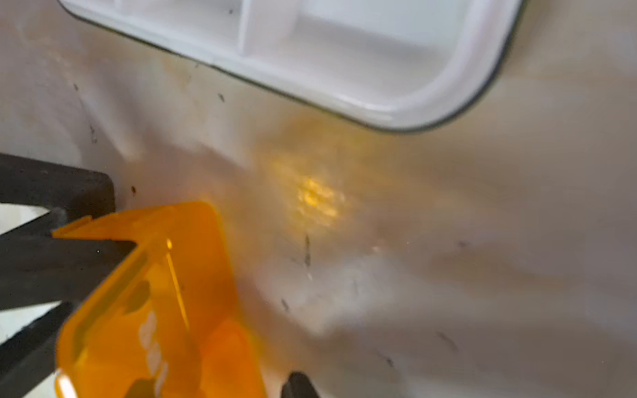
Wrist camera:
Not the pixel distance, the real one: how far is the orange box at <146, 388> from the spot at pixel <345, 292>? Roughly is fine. 0.04m
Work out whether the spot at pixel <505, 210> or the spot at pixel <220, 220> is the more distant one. the spot at pixel <220, 220>
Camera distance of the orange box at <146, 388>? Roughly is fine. 0.08m
